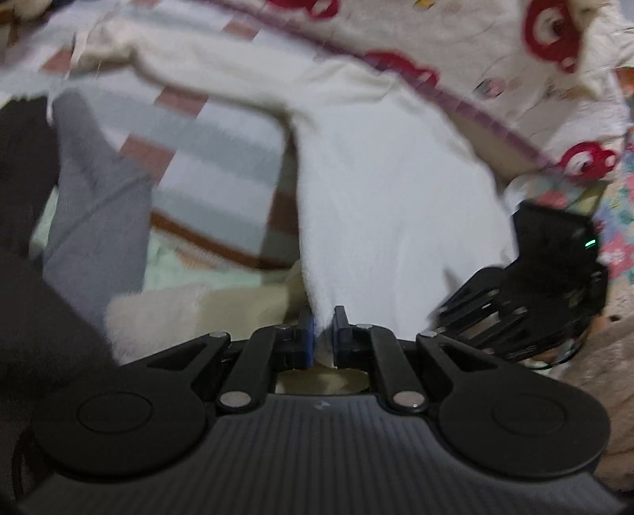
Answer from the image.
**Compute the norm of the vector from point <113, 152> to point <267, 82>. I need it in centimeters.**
28.9

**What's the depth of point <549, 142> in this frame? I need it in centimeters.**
67.1

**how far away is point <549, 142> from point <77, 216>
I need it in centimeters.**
107.5

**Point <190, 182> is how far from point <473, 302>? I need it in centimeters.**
32.2

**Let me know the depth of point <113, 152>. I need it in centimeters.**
26.2

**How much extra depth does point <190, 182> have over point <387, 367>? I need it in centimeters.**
24.3

